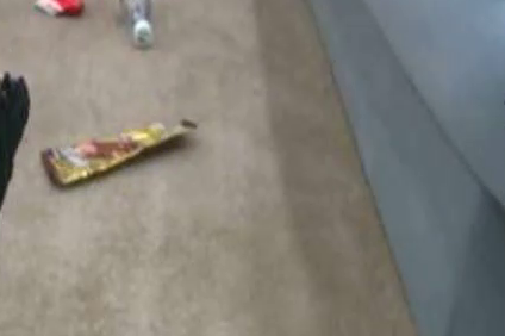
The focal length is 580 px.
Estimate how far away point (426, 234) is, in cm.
59.9
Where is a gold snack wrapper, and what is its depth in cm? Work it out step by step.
Location: (73, 163)
Opposite edges: (47, 170), (182, 137)
Size in the image = √((182 - 47)² + (170 - 137)²) = 139 px
Actual size ≈ 20.4 cm
Distance = focal length × actual size / size in the image = 580 × 20.4 / 139 = 85.1 cm
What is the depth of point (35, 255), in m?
0.674
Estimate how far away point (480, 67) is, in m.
0.455
